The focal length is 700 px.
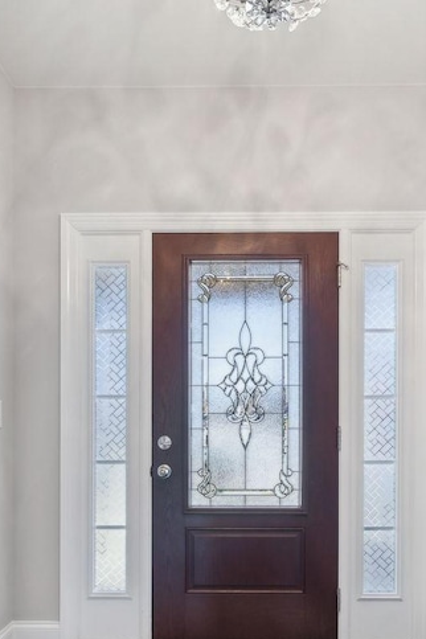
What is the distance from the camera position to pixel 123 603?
3323 millimetres

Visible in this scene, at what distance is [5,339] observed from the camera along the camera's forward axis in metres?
3.42

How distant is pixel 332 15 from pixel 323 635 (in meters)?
2.78

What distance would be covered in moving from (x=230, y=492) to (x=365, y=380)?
874mm

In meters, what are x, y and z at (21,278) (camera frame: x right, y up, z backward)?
(-0.96, 0.19, -3.61)

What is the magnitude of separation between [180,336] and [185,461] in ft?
2.03

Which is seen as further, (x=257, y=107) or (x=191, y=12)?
(x=257, y=107)

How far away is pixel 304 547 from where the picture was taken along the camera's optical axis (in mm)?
3348

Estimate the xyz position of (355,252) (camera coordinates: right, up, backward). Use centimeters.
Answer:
(70, 32, -358)

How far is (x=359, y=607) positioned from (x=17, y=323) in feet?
7.27

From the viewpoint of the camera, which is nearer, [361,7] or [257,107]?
[361,7]

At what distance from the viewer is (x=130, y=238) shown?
361cm

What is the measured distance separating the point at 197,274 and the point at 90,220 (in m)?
0.59

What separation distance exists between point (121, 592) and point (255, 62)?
103 inches

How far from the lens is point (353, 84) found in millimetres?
3675

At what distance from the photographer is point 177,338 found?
3.51 meters

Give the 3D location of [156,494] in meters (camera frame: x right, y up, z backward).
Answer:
(-0.28, -0.87, -3.40)

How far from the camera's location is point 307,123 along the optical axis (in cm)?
367

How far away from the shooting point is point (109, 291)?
3.60 m

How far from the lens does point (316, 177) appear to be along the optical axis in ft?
11.9
